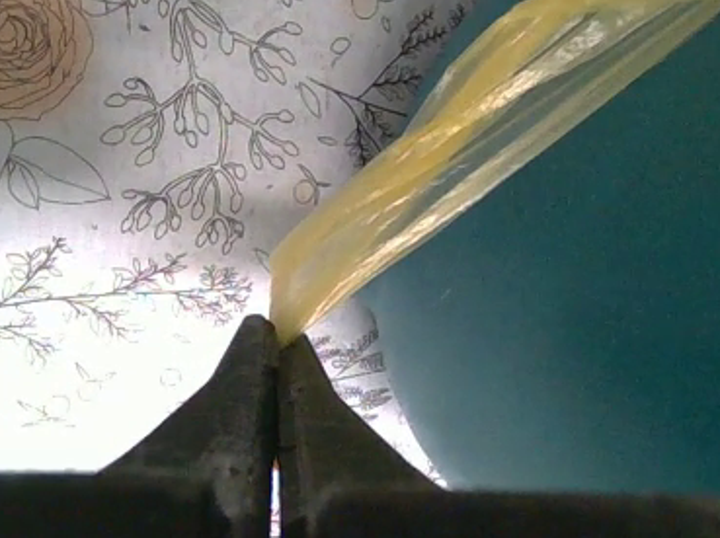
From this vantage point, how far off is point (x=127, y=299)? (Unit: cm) 19.5
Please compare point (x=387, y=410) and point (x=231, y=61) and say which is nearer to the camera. point (x=231, y=61)
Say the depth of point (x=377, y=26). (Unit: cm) 21.7
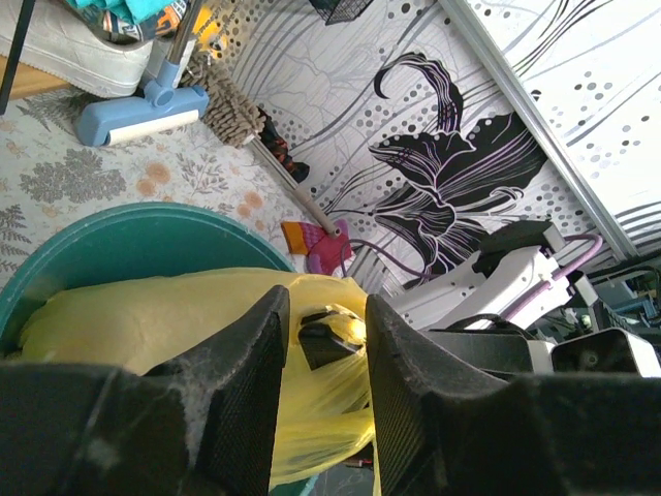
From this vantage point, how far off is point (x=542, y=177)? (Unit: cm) 74.4
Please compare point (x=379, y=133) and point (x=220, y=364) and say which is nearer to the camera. point (x=220, y=364)
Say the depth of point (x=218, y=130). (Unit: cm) 78.7
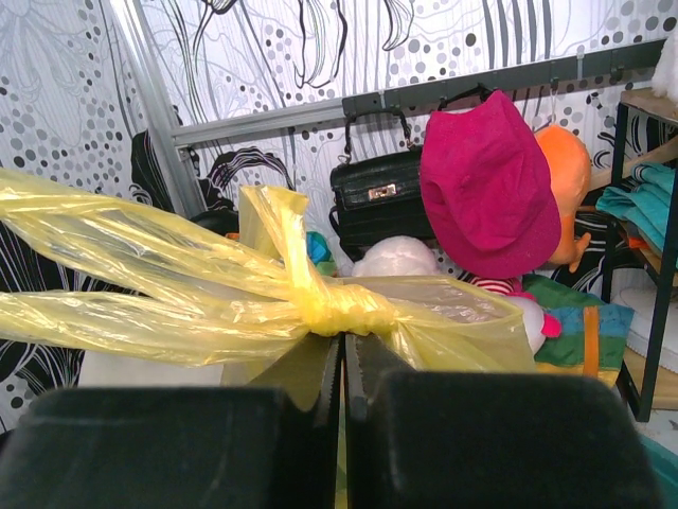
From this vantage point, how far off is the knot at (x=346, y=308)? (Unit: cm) 11.7
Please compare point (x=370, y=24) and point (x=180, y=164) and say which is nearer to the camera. point (x=370, y=24)
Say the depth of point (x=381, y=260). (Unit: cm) 63.0
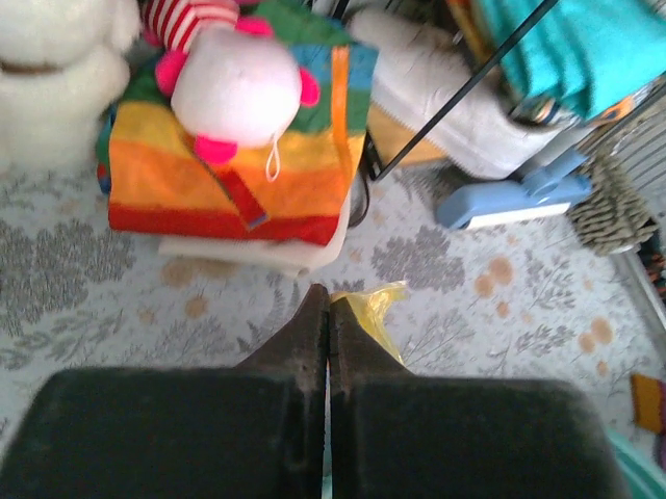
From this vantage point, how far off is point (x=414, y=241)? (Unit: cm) 51.9
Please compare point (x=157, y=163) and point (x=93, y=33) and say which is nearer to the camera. point (x=93, y=33)
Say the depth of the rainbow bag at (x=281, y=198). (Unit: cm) 41.1
